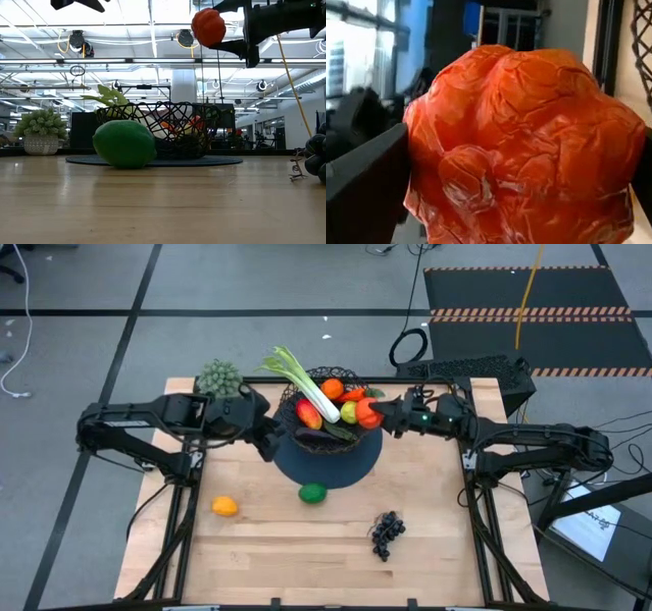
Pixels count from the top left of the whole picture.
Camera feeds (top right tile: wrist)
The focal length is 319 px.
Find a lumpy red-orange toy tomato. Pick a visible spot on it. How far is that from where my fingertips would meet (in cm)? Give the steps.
Where the fingertips would meet: pixel (515, 135), depth ≈ 10.9 cm
Lumpy red-orange toy tomato: pixel (520, 151), depth ≈ 8.1 cm
Forward = object depth - fingertip depth = 8.1 - 10.9 = -2.8 cm
Right of the fingertips ≈ -0.1 cm
Down from the fingertips ≈ 0.0 cm
Straight-line distance = √(forward² + right² + down²) = √((-2.8)² + (-0.1)² + 0.0²) = 2.8 cm
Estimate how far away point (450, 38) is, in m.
4.536
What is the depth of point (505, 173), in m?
0.081
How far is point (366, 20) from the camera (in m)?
3.647
